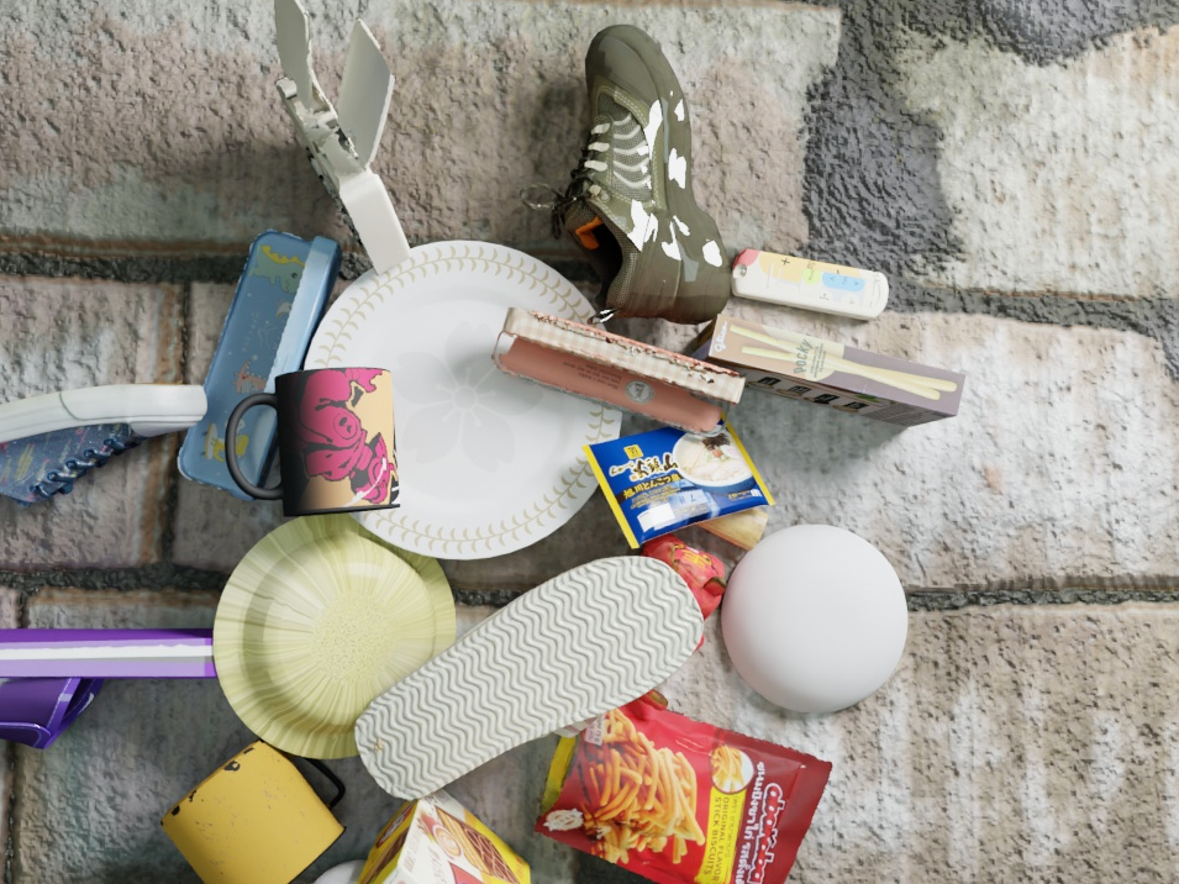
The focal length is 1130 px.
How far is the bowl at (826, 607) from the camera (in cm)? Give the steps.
Edges: (814, 524), (814, 713)
Physical size ≈ 14.7 cm
Size in the image = 713 − 524 = 189 px
Depth = focal length × physical size / size in the image = 1130 × 14.7 / 189 = 87.9 cm
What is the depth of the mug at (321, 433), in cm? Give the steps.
Edges: (224, 442), (395, 442)
Physical size ≈ 12.1 cm
Size in the image = 395 − 224 = 171 px
Depth = focal length × physical size / size in the image = 1130 × 12.1 / 171 = 80.0 cm
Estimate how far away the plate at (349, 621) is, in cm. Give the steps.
Edges: (426, 556), (266, 742)
Physical size ≈ 18.0 cm
Size in the image = √((426 − 266)² + (742 − 556)²) = 245 px
Depth = focal length × physical size / size in the image = 1130 × 18.0 / 245 = 83.0 cm
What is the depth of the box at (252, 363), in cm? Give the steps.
Edges: (301, 238), (216, 487)
Physical size ≈ 20.0 cm
Size in the image = √((301 − 216)² + (487 − 238)²) = 263 px
Depth = focal length × physical size / size in the image = 1130 × 20.0 / 263 = 85.9 cm
